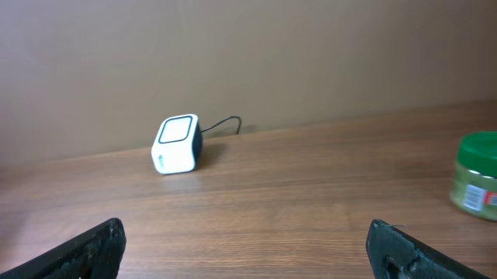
What is the lateral distance, with direction, from the gripper tips to the small green-lidded jar seen at x=474, y=194? Right: 25.7 centimeters.
Estimate the distance from the camera to the small green-lidded jar seen at x=474, y=194. Around 28.2 centimeters.
